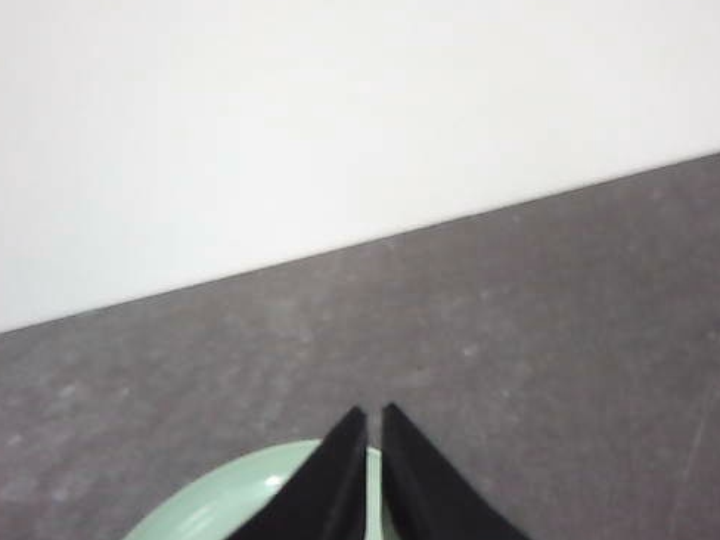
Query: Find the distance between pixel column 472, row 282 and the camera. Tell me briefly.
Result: Estimated at 61.2 centimetres.
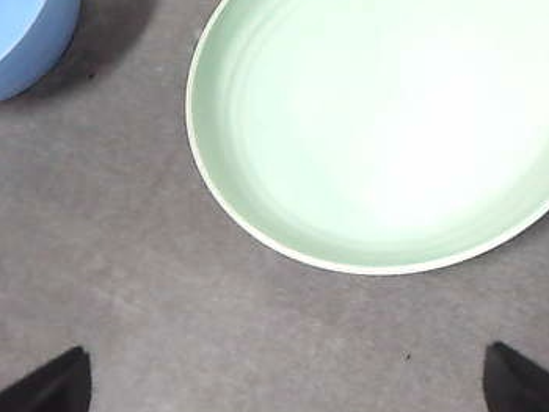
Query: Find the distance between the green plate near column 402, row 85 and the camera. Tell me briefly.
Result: Estimated at 35.2 centimetres.
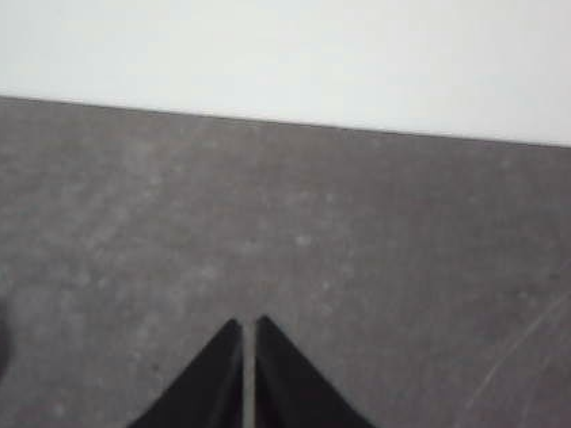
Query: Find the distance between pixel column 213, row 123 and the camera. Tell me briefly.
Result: Estimated at 73.8 centimetres.
